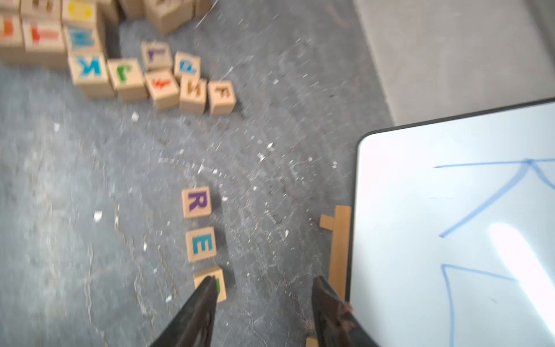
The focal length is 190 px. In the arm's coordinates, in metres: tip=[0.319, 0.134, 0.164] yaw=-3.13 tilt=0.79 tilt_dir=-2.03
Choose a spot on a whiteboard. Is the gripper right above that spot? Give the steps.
Whiteboard: at (451, 177)
Going straight down, the gripper lands at: (218, 248)
Error right in the picture ≈ 0.225 m
Error up in the picture ≈ 0.073 m
Picture right, in the arm's axes = (cos(yaw), sin(yaw)) = (cos(-3.13), sin(-3.13)) = (-1.000, -0.012)
Picture up, in the arm's axes = (-sin(yaw), cos(yaw)) = (0.012, -1.000)
Move = error right × picture right + error up × picture up = 0.225 × (-1.000, -0.012) + 0.073 × (0.012, -1.000) = (-0.224, -0.076) m
Target = tip + move = (0.319, 0.134) + (-0.224, -0.076) = (0.095, 0.058) m
Distance to move = √((-0.224)² + (-0.076)²) = 0.237 m
Lined up (within 0.02 m)? 0.237 ≥ 0.02, so no
